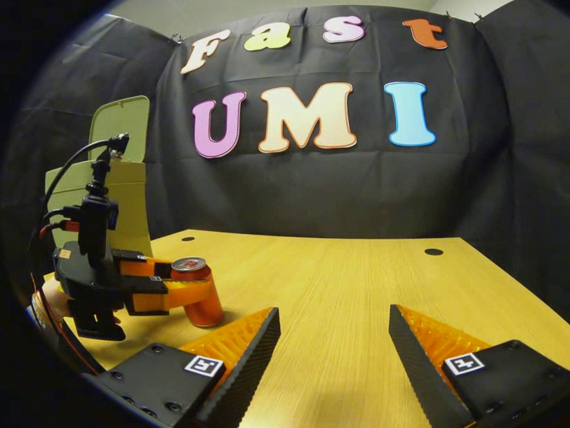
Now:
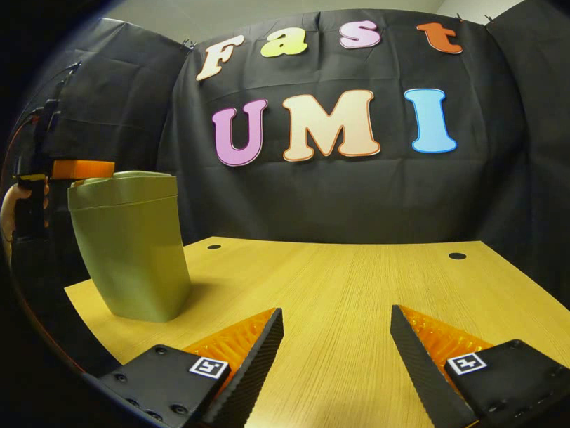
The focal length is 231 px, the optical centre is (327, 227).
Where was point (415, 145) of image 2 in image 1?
[393, 137]
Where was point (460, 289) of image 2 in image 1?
[434, 284]
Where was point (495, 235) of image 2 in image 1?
[474, 232]
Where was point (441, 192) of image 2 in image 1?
[419, 186]
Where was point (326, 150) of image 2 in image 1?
[301, 142]
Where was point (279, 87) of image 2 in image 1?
[259, 80]
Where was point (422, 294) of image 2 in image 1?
[394, 290]
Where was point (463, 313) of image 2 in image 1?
[436, 309]
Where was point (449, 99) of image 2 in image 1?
[430, 93]
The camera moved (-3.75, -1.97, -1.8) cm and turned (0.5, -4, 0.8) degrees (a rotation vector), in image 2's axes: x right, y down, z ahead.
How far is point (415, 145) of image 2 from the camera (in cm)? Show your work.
Match in image 1: (393, 137)
Lens distortion: too large to triangulate
Depth by eye ≈ 73.7 cm
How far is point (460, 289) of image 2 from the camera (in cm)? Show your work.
Match in image 1: (434, 284)
Lens distortion: too large to triangulate
Depth by eye ≈ 42.2 cm
